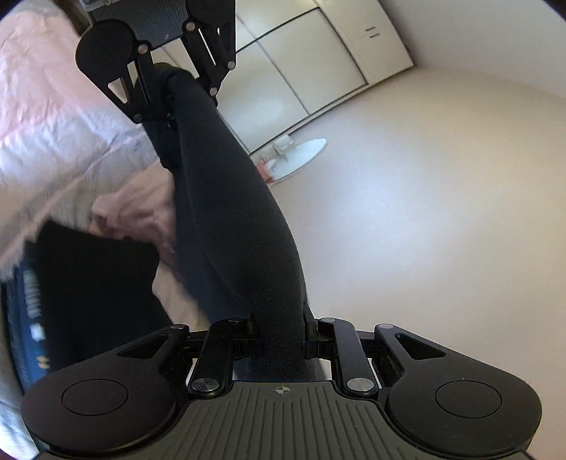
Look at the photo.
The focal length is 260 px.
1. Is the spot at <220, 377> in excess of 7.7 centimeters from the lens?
no
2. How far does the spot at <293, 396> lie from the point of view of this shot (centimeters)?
5.4 centimeters, roughly.
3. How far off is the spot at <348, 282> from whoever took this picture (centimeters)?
That's 81.0 centimeters.
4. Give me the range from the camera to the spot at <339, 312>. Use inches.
Roughly 30.0 inches from the viewpoint.
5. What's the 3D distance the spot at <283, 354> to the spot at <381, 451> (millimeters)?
Just about 66 millimeters.
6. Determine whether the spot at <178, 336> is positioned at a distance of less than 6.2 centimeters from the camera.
no
